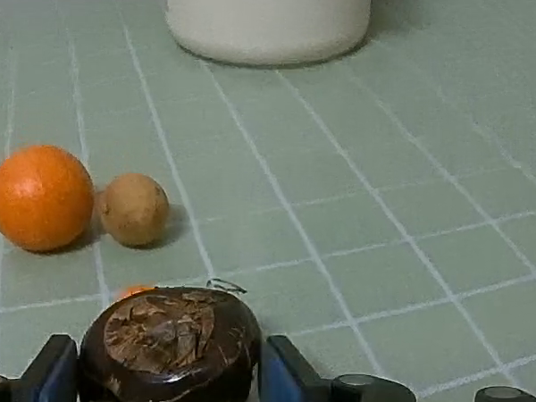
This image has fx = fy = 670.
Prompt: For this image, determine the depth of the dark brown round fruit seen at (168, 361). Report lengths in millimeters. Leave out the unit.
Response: 141

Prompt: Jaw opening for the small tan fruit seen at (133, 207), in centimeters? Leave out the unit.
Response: 2.7

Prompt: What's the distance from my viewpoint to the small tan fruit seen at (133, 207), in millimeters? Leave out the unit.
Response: 235

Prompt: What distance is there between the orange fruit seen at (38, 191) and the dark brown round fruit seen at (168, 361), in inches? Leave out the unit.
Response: 4.3

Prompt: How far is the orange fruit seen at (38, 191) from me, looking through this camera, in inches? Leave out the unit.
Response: 9.2

